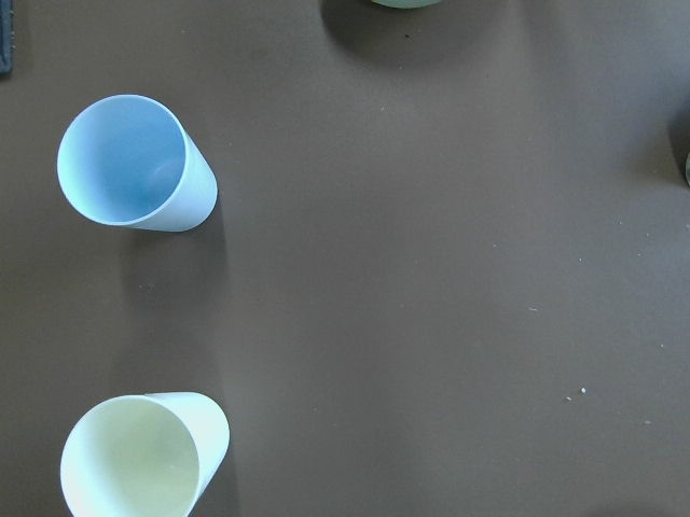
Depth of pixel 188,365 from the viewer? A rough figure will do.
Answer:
35cm.
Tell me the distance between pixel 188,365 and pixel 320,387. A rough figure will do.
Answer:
9cm.
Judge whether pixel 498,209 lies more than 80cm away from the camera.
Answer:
No.
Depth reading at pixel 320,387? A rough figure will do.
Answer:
34cm.
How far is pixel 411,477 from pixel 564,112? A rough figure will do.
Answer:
27cm.
